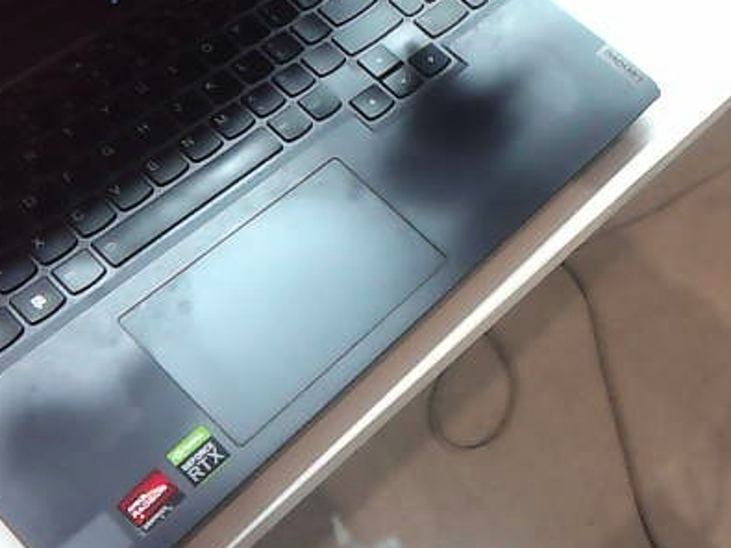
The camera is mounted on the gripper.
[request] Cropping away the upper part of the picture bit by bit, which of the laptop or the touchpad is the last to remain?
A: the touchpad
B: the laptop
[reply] A
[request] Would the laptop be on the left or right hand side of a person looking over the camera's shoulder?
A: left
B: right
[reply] A
